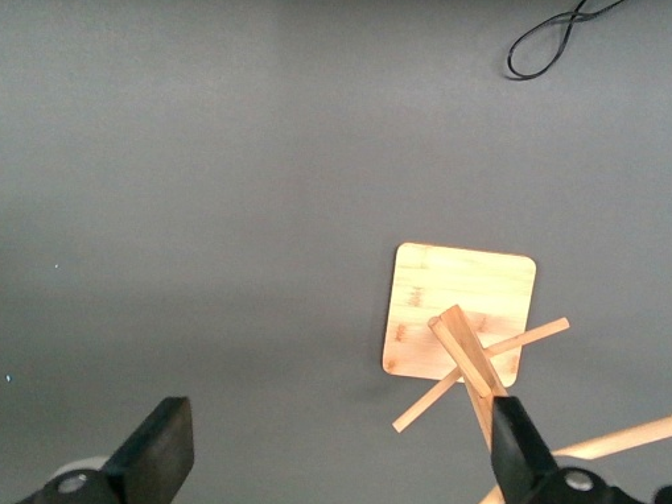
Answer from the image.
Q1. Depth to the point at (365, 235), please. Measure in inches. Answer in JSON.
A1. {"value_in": 23.1}

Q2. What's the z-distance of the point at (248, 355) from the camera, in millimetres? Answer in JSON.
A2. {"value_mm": 627}

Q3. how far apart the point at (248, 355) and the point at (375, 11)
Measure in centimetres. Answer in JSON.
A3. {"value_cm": 42.1}

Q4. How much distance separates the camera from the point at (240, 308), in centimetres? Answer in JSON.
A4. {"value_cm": 61.6}

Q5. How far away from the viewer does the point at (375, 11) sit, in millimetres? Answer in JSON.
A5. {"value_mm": 537}

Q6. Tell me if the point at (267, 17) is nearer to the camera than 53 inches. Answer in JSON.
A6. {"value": true}

